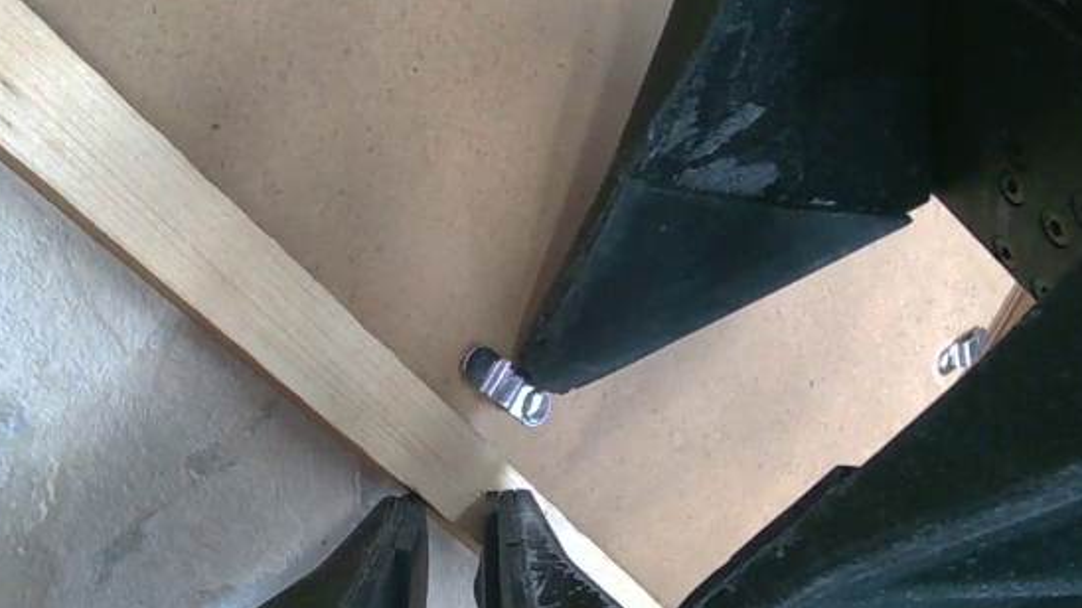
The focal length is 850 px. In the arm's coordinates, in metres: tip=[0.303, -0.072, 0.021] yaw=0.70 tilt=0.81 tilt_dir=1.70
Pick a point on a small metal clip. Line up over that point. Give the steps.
Small metal clip: at (522, 399)
Spot straight below the gripper: (458, 512)
Error right in the image ≈ 0.016 m
Error up in the image ≈ 0.018 m
Image right, in the arm's axes = (cos(yaw), sin(yaw)) = (cos(0.70), sin(0.70)) = (0.765, 0.644)
Image up, in the arm's axes = (-sin(yaw), cos(yaw)) = (-0.644, 0.765)
Move = error right × image right + error up × image up = 0.016 × (0.765, 0.644) + 0.018 × (-0.644, 0.765) = (0.001, 0.024) m
Target = tip + move = (0.303, -0.072) + (0.001, 0.024) = (0.304, -0.048) m
Distance to move = √(0.001² + 0.024²) = 0.024 m
Lined up before moving (within 0.02 m)? 0.024 ≥ 0.02, so no
